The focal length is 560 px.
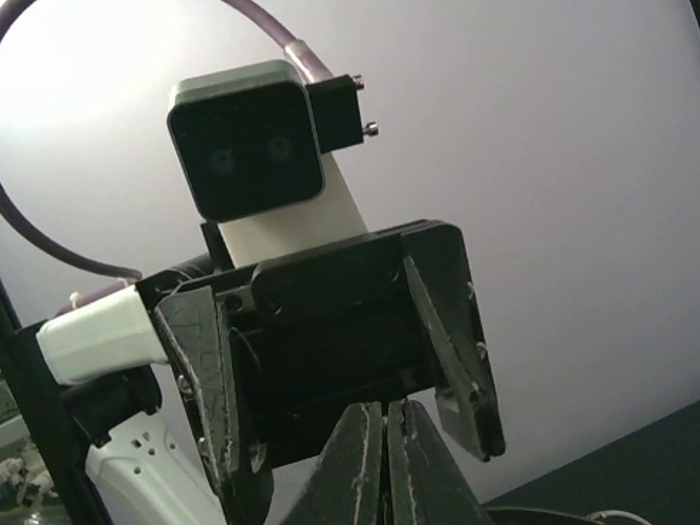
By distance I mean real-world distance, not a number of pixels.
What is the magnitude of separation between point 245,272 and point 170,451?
336 mm

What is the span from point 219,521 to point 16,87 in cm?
56.4

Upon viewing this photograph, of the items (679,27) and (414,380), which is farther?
(679,27)

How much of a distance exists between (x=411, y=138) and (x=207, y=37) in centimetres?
28.8

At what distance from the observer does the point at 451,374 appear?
134mm

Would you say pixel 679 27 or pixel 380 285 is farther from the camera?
pixel 679 27

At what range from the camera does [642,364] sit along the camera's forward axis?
0.783m

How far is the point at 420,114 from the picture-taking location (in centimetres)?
72.1

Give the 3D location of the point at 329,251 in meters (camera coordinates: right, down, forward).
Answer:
(-0.007, -0.004, 0.188)

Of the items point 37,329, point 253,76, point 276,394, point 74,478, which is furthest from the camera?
point 74,478

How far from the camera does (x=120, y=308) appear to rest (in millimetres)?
382

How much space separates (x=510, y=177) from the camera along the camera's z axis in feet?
2.427

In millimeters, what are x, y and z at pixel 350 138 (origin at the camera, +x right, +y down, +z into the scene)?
(0, -41, 184)

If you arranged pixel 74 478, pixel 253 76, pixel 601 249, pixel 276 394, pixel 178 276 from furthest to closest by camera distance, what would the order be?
pixel 601 249, pixel 74 478, pixel 178 276, pixel 276 394, pixel 253 76

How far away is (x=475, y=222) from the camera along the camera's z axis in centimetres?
74.1

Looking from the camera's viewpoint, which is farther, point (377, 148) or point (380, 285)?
point (377, 148)

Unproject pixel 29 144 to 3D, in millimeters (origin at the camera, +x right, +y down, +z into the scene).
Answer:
(-393, -145, 684)

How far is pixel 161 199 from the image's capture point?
70.2 centimetres

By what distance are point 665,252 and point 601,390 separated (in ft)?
0.707

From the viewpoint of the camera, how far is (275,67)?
6.87 inches

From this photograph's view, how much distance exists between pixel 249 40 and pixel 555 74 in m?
0.407

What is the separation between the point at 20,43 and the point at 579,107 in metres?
0.720

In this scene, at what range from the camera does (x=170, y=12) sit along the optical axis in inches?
26.81
